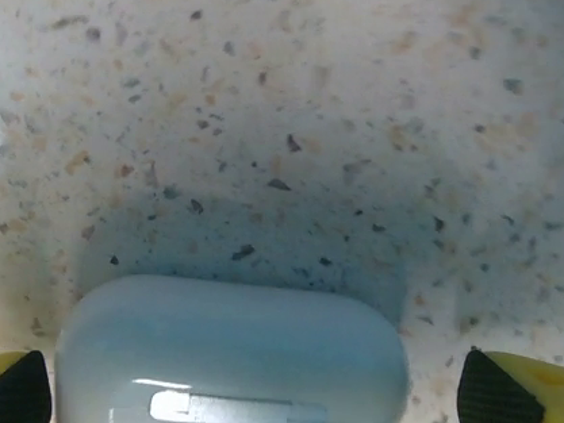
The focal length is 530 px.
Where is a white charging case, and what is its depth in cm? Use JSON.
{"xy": [230, 387], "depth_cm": 8.2}
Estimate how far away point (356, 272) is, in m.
0.098
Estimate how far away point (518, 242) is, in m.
0.097
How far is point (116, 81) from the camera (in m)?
0.084
